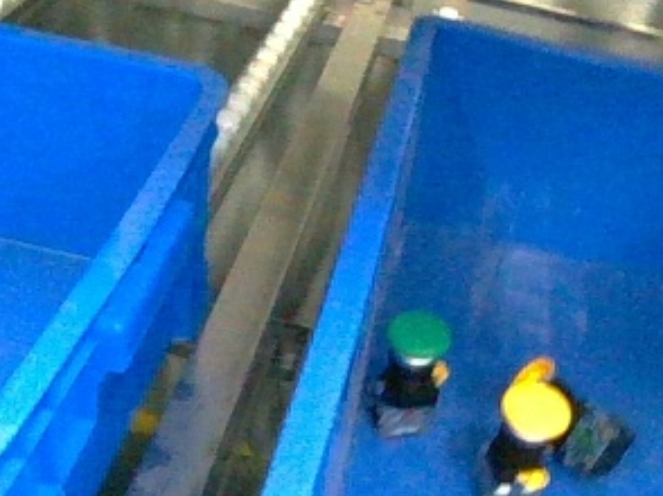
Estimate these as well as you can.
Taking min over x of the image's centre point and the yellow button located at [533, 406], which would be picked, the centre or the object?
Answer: The centre
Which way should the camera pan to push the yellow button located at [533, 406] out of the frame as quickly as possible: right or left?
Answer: Left
